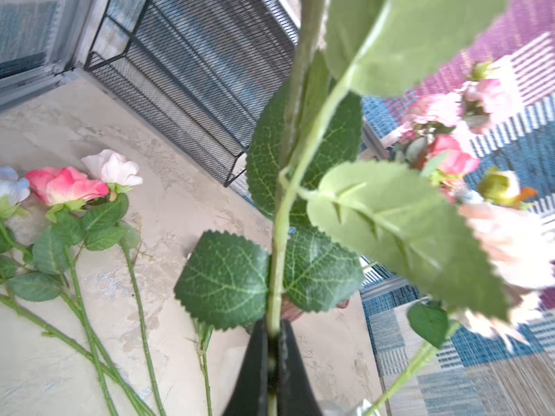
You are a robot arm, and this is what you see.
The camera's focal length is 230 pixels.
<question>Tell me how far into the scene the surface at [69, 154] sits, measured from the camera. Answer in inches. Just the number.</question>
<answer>15.6</answer>
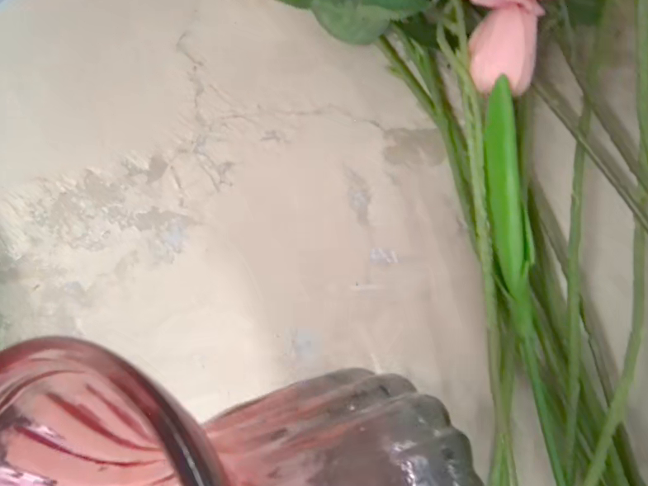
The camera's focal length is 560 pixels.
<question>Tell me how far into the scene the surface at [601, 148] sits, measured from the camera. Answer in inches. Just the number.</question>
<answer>13.7</answer>
